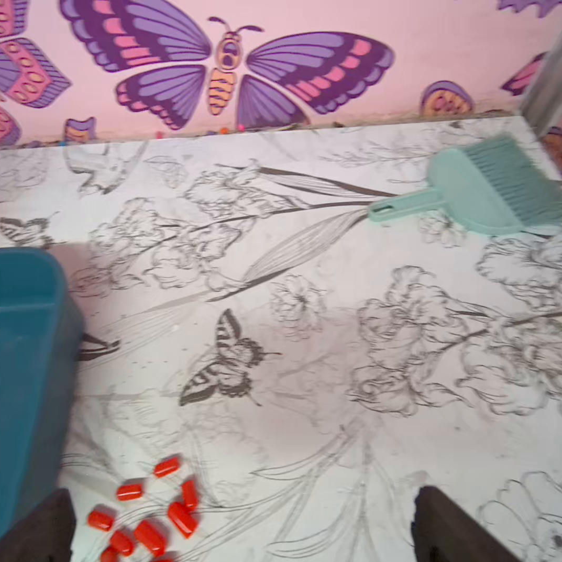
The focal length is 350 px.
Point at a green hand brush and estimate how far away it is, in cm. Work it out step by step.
Location: (491, 188)
Endpoints: (369, 213), (544, 176)
Span in the image = sqrt((544 - 369)^2 + (213 - 176)^2) = 179 px
Physical span: about 18.6 cm
Distance = focal length * physical span / span in the image = 350 * 18.6 / 179 = 36.4 cm
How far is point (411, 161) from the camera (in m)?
0.410
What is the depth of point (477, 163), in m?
0.390
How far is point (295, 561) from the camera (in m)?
0.232
